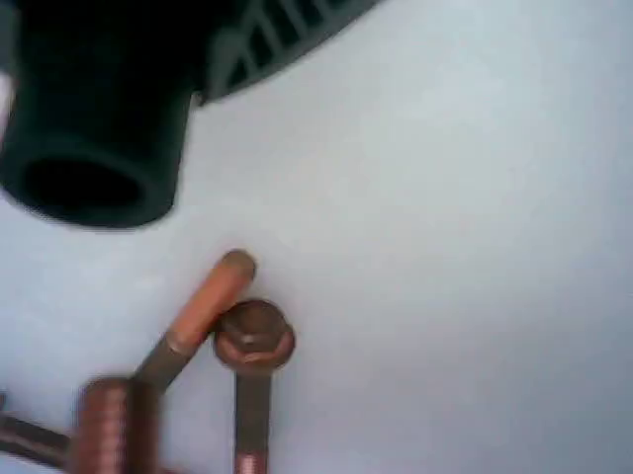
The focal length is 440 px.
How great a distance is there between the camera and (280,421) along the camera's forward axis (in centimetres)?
18.3

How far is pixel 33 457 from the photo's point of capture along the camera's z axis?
160 mm

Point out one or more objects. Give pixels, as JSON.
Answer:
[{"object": "sleeve", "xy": [100, 118]}]
